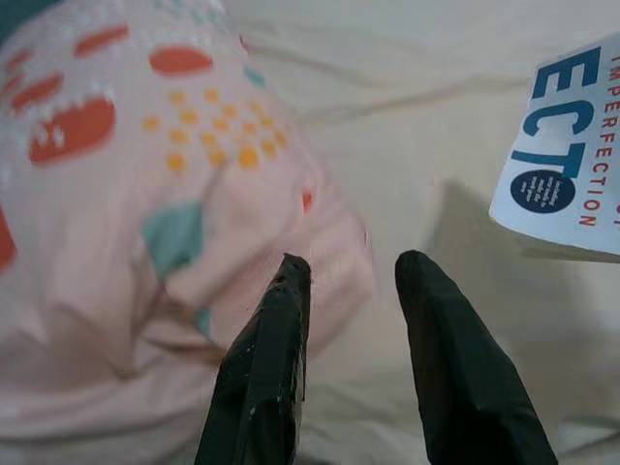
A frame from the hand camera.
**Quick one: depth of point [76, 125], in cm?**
28.5 cm.

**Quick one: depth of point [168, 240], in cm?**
24.2 cm.

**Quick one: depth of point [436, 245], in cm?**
36.1 cm.

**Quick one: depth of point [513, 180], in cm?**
26.1 cm.

